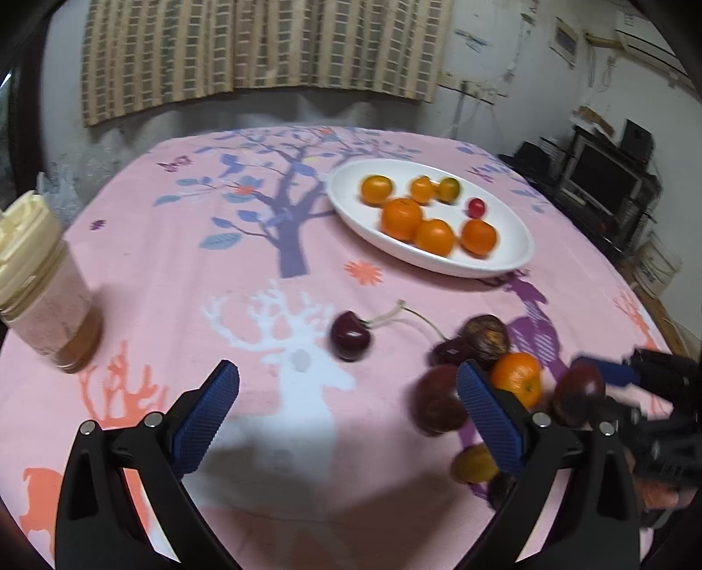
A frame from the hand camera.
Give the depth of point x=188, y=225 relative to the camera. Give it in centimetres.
24.5

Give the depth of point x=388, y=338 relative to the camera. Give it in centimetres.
18.4

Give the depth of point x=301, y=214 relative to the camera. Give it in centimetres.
27.9

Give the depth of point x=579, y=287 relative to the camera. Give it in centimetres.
25.9

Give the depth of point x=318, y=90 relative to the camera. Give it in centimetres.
81.8

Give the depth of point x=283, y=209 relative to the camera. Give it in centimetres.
28.3

